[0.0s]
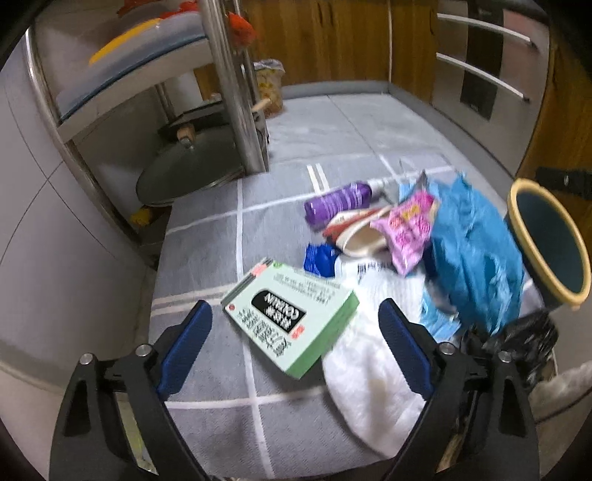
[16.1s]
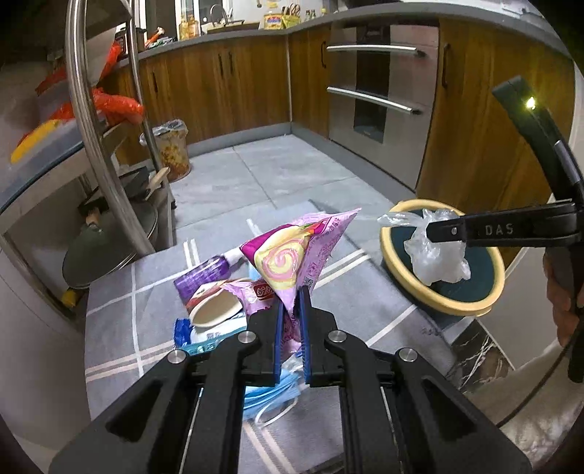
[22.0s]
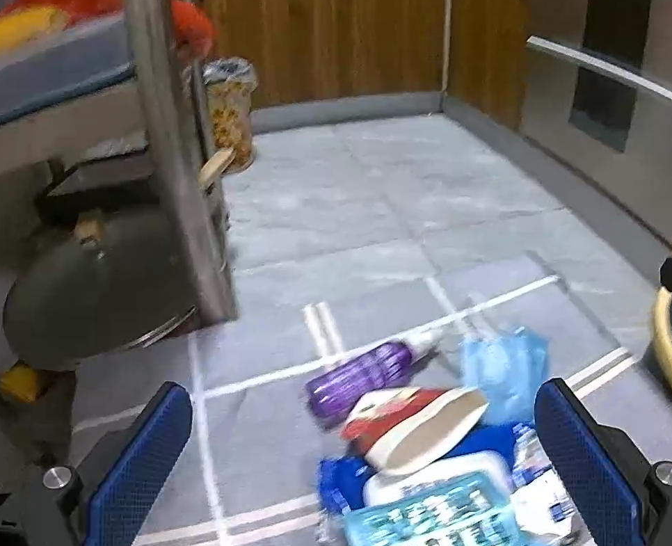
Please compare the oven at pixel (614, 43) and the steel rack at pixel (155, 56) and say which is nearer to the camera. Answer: The steel rack.
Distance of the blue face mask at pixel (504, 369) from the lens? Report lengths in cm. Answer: Maybe 29.7 cm.
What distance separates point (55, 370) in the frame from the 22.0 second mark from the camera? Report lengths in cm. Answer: Around 37.0 cm.
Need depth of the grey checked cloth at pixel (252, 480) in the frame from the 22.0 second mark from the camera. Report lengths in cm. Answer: It's roughly 28.2 cm from the lens.
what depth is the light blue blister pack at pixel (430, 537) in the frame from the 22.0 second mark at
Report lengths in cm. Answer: Maybe 20.7 cm.
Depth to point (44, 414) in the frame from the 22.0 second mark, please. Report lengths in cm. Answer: Point (44, 414) in the frame from the 22.0 second mark sits about 37.7 cm away.
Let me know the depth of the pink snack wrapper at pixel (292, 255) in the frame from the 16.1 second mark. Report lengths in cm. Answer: I'd estimate 11.4 cm.
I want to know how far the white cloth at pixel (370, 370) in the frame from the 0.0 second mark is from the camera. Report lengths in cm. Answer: I'd say 13.2 cm.
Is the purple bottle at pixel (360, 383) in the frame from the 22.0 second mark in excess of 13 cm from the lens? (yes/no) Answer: yes
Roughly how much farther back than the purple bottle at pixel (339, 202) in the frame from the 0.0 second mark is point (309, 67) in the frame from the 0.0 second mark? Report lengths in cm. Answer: I'd say 78.8 cm.
